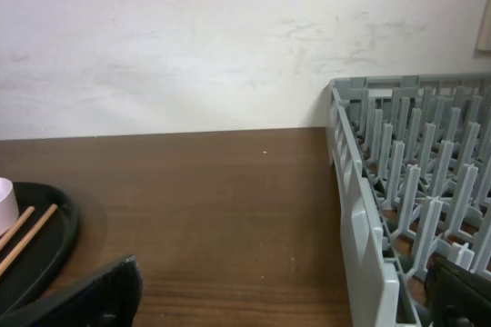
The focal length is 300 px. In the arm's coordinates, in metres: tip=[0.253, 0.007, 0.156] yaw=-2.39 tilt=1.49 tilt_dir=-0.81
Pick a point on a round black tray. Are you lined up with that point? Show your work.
Round black tray: at (22, 284)
Where the gripper would land if lowered straight down: below the picture
Gap right in the picture ≈ -0.275 m
Gap up in the picture ≈ 0.131 m
Picture right, in the arm's axes = (cos(yaw), sin(yaw)) = (cos(-2.39), sin(-2.39)) = (-0.731, -0.683)
Picture up, in the arm's axes = (-sin(yaw), cos(yaw)) = (0.683, -0.731)
Move = gap right · picture right + gap up · picture up = -0.275 · (-0.731, -0.683) + 0.131 · (0.683, -0.731) = (0.290, 0.092) m
Target = tip + move = (0.253, 0.007) + (0.290, 0.092) = (0.543, 0.099) m
Length of the move = √(0.290² + 0.092²) = 0.304 m
Lined up (within 0.02 m)? 0.304 ≥ 0.02, so no
